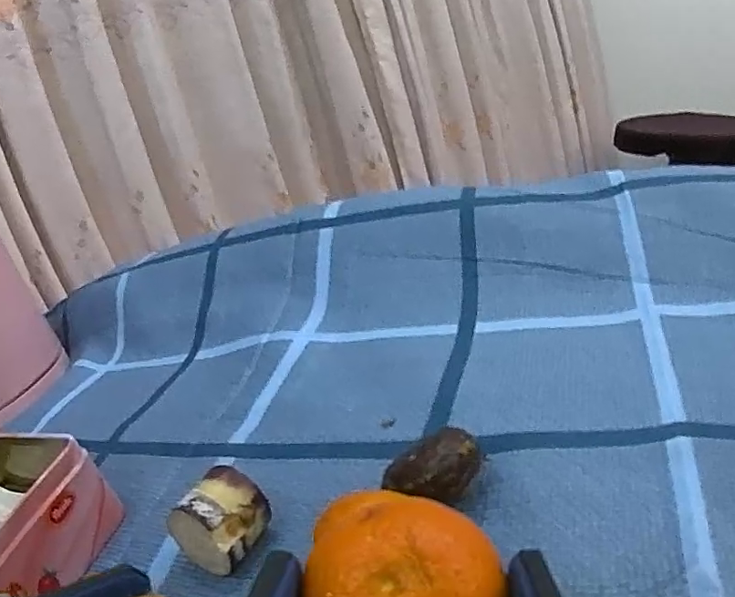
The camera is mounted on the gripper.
Between pixel column 394, row 208 and the dark stool near column 696, row 137, the one lying at greater depth is the dark stool near column 696, row 137.
Of pixel column 690, row 56 and pixel column 291, row 131, nearest the camera position is pixel column 291, row 131.
Seen from the camera, pixel column 1, row 95 lies at a depth of 90cm.
The camera's distance to pixel column 730, row 218 comes out to 29cm.
The direct distance between the dark stool near column 696, row 137 and pixel column 291, row 131 works out to 132cm.
In this image, the depth of pixel column 243, row 56 is roughly 123cm.
Pixel column 264, row 179 is at a depth of 133cm.
